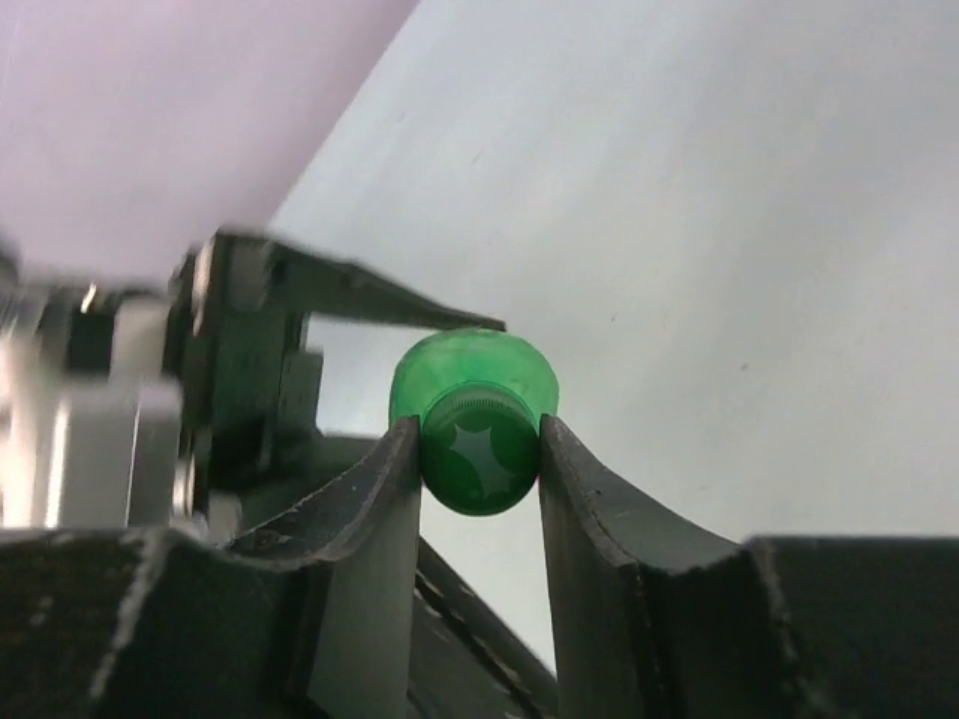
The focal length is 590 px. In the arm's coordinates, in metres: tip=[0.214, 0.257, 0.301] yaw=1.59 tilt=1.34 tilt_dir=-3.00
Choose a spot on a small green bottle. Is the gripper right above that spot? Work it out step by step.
Small green bottle: at (477, 388)
Going straight down, the gripper lands at: (481, 429)
Error right in the image ≈ -0.002 m
Error up in the image ≈ 0.012 m
Image right, in the arm's axes = (cos(yaw), sin(yaw)) = (cos(1.59), sin(1.59)) = (-0.019, 1.000)
Image up, in the arm's axes = (-sin(yaw), cos(yaw)) = (-1.000, -0.019)
Move = error right · image right + error up · image up = -0.002 · (-0.019, 1.000) + 0.012 · (-1.000, -0.019) = (-0.012, -0.002) m
New position = tip + move = (0.214, 0.257) + (-0.012, -0.002) = (0.202, 0.255) m
Distance to move = √((-0.012)² + (-0.002)²) = 0.012 m
Lined up (within 0.02 m)? 0.012 < 0.02, so yes
